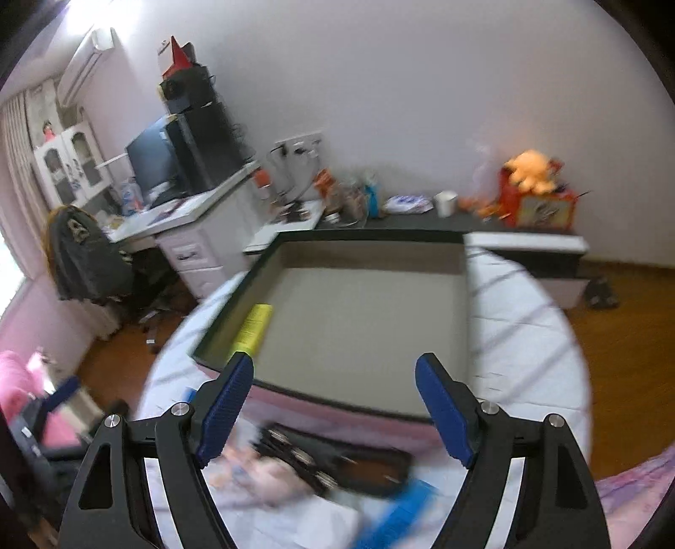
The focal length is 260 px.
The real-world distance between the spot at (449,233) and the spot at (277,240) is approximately 25 centimeters.
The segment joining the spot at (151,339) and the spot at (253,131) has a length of 139 centimeters.
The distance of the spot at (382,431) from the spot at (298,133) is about 121 centimeters.
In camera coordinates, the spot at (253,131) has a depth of 107 centimeters.
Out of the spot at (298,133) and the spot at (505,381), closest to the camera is the spot at (505,381).
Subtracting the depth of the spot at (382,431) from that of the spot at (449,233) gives 10 centimeters.
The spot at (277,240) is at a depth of 39 centimeters.
